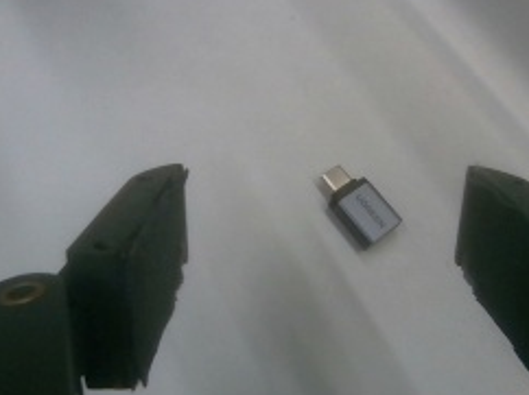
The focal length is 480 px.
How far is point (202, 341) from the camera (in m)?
0.128
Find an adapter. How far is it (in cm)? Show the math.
Position in the image: (359, 204)
Edge pixels: (331, 171), (382, 234)
Span in pixels = sqrt((382 - 331)^2 + (234 - 171)^2) = 81 px
Actual span ≈ 2.6 cm
Distance from the camera = focal length * actual span / span in pixels = 480 * 2.6 / 81 = 15.4 cm
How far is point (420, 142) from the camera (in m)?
0.167
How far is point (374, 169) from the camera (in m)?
0.159
